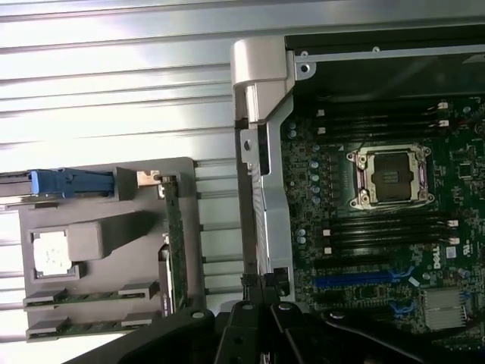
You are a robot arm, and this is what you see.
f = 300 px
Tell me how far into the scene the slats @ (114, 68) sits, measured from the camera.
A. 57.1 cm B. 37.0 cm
B
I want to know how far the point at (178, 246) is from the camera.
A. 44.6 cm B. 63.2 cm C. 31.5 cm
C
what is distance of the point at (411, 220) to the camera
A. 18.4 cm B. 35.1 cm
B
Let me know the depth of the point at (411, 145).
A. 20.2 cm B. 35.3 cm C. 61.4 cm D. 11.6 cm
B
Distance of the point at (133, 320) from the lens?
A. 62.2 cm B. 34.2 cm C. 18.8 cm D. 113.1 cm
B
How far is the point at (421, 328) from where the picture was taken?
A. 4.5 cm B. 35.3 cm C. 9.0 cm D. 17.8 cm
B
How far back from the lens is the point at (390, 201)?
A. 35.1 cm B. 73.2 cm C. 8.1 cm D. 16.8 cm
A
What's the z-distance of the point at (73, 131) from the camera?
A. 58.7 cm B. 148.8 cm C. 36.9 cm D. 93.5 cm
C
